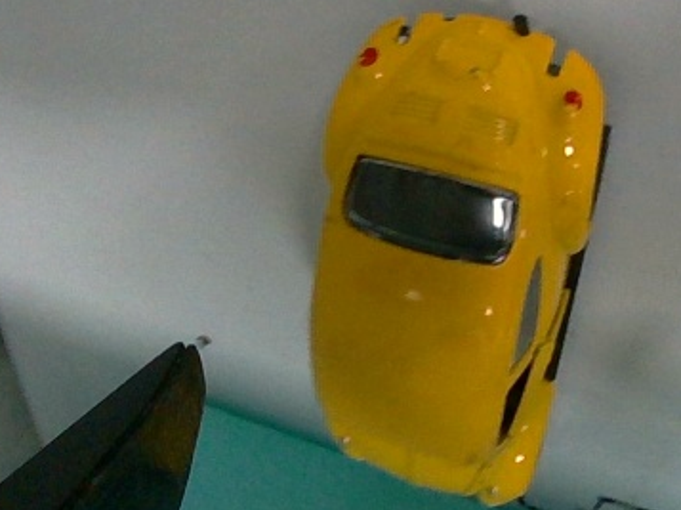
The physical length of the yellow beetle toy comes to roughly 7.6 centimeters.
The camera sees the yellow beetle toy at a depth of 10.5 centimeters.
